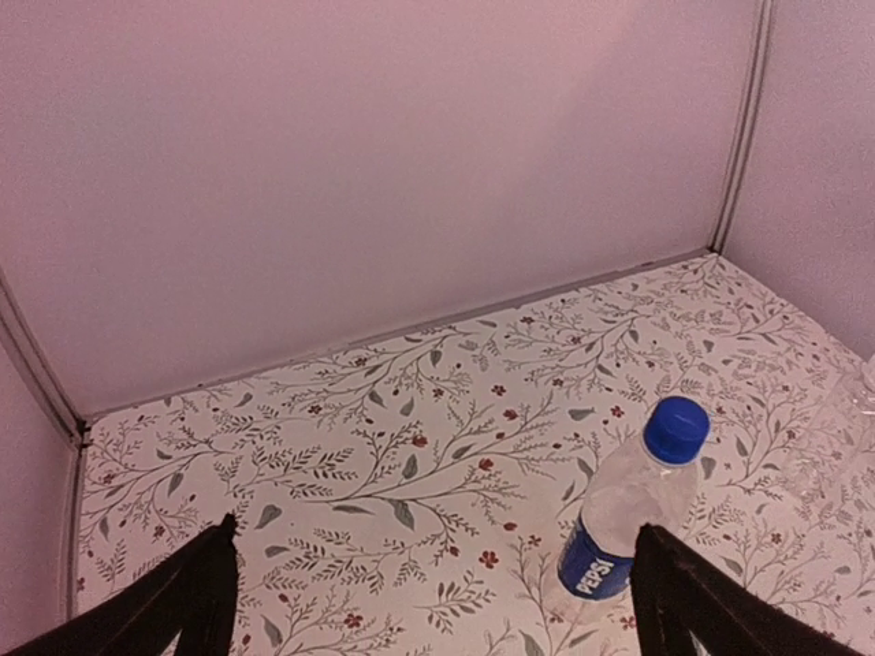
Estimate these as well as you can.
Suppose the picture is rotated 360 degrees. Which side of the gripper would the bottle at (645, 484) then be on, left or right?

Right.

Suppose a robot must pull the bottle at (645, 484), not push it, so it lines up with the image centre. Which side of the bottle at (645, 484) should the gripper hold, right or left?

Left.

Of the two sideways gaps around the blue cap at (676, 431), is the gap to the left border the larger one?

Yes.

